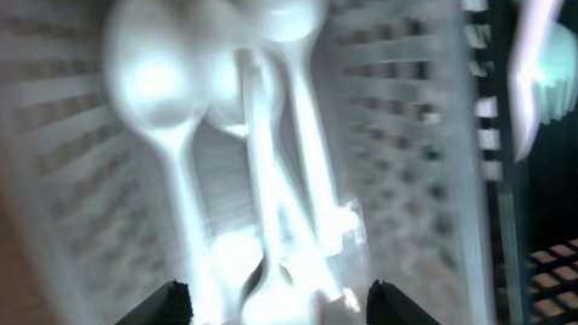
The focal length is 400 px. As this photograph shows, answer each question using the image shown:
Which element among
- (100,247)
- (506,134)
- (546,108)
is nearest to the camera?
(506,134)

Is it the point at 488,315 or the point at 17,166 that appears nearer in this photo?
the point at 488,315

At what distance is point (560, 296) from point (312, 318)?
0.12 meters

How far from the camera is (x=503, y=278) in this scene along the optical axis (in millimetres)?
136

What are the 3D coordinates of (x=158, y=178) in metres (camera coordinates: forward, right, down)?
(0.190, -0.063, 0.008)

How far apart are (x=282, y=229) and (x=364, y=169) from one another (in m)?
0.05

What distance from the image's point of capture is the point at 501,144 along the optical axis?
126 millimetres

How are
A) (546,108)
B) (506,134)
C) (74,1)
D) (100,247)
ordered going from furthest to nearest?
1. (546,108)
2. (100,247)
3. (74,1)
4. (506,134)

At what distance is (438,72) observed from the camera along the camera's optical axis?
119 mm

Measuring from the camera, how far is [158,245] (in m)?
0.20

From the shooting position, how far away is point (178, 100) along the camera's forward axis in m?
0.18

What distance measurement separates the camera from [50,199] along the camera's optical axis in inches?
7.17

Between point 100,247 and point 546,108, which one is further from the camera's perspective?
point 546,108

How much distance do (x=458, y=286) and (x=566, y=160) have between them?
0.440 feet

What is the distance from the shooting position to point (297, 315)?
0.22 meters

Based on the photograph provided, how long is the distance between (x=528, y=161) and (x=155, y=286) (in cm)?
21.2

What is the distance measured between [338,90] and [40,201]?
0.15 metres

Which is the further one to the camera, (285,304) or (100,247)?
(285,304)

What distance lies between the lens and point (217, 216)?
200 mm

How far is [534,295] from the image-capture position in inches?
7.73

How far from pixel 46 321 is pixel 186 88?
5.50 inches

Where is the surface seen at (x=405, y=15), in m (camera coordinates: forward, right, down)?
(0.127, 0.037, -0.047)

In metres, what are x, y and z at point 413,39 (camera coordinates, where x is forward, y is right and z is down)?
(0.127, 0.039, -0.039)
